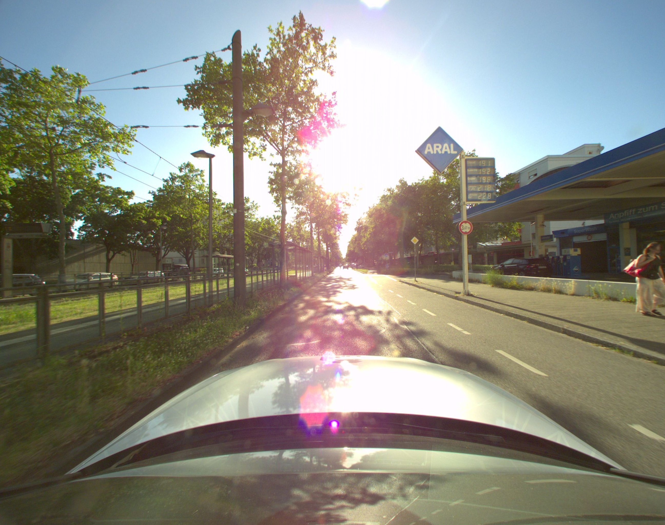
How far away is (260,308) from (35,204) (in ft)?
105

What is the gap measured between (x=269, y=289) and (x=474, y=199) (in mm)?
10173

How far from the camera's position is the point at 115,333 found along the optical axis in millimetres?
3956

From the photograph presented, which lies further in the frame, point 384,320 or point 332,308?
point 332,308

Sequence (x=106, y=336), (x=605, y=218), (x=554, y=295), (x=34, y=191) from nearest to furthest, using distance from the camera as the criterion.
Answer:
(x=106, y=336)
(x=554, y=295)
(x=605, y=218)
(x=34, y=191)

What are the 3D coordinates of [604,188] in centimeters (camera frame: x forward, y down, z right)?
(1370, -397, 1471)

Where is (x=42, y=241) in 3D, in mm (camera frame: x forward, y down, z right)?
(29839, -2286, -35302)

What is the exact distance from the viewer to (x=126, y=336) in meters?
4.22

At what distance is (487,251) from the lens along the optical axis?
180ft

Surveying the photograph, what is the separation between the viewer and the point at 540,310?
6961 millimetres

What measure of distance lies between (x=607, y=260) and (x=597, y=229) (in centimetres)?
652

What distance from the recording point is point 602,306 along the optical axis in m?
6.94

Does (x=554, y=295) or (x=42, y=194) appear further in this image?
(x=42, y=194)

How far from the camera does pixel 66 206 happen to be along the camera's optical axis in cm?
1382

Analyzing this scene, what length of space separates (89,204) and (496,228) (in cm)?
5367

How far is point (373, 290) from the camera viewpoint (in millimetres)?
14103

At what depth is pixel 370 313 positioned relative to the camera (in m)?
7.71

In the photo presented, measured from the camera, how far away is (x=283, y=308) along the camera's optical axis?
8498mm

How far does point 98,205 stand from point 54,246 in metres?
8.03

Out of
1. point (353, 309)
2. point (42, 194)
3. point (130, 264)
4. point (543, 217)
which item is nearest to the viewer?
point (353, 309)

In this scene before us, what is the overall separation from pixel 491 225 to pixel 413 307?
3602 cm

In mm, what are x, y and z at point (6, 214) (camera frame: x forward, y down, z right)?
(27193, -5056, -36138)
